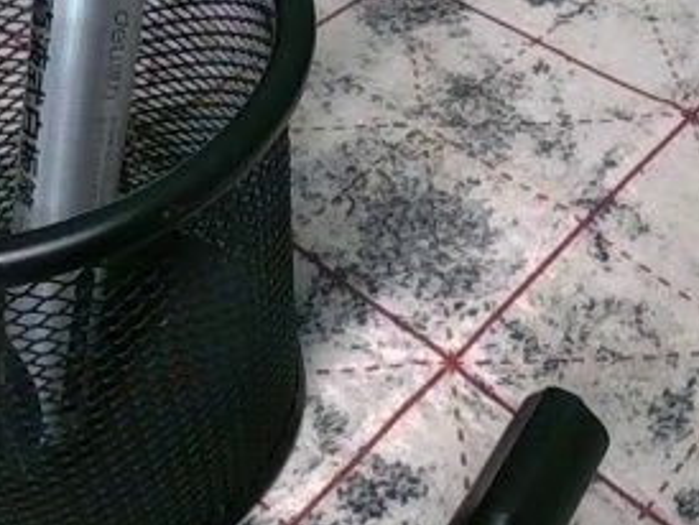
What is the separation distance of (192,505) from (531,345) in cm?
8.2

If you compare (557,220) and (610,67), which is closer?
(557,220)

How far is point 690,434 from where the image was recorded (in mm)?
204

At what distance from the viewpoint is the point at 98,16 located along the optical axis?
0.146 m

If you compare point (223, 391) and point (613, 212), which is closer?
point (223, 391)

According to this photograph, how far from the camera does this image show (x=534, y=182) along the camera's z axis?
24.6 centimetres

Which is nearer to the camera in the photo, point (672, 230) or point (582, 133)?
point (672, 230)

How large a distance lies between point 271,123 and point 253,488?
0.089 meters

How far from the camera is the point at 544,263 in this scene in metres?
0.230

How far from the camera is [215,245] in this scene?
0.444 feet

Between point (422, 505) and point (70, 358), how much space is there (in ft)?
0.286

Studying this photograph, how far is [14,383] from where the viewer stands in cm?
13.3

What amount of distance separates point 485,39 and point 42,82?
0.159m

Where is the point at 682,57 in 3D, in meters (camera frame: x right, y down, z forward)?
(0.093, -0.057, 0.276)

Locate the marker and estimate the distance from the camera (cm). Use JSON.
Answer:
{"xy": [508, 505], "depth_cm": 17.5}

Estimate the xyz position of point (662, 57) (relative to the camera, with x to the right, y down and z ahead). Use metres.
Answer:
(0.087, -0.057, 0.276)

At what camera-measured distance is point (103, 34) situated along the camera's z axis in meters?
0.147

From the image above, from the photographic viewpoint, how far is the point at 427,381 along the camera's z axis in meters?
0.211
